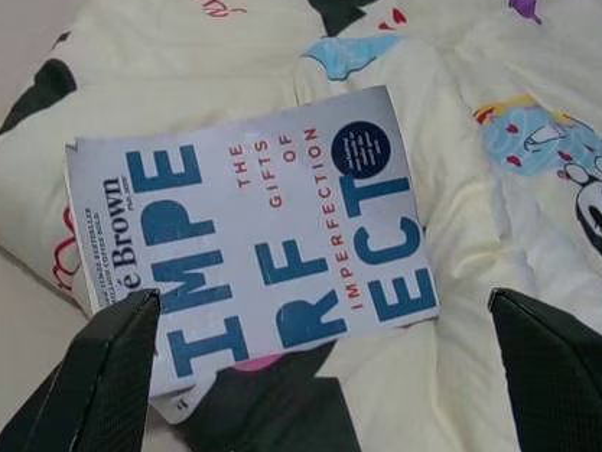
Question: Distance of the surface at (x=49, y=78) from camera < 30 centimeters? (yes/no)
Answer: No.

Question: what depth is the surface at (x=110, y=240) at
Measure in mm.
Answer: About 313 millimeters.

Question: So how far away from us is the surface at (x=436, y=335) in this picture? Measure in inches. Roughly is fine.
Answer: About 13 inches.

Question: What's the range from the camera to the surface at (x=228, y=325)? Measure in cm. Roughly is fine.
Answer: About 32 centimeters.

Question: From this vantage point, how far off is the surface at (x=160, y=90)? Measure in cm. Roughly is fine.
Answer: About 40 centimeters.

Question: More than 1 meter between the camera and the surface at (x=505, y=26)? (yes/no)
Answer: No.

